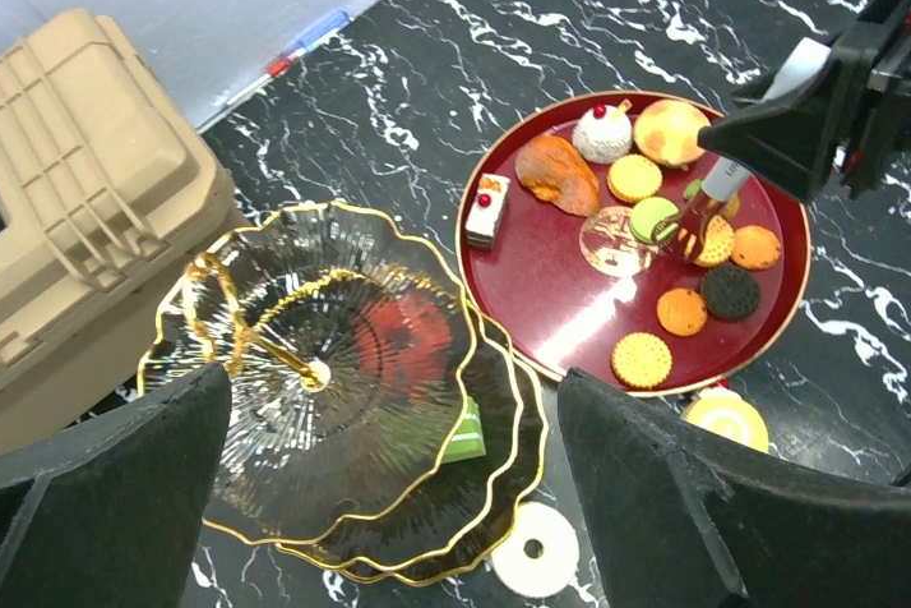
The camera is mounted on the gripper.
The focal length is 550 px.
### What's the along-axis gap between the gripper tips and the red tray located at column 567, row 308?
About 24.2 cm.

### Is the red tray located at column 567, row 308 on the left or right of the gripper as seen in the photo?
I'd say right.

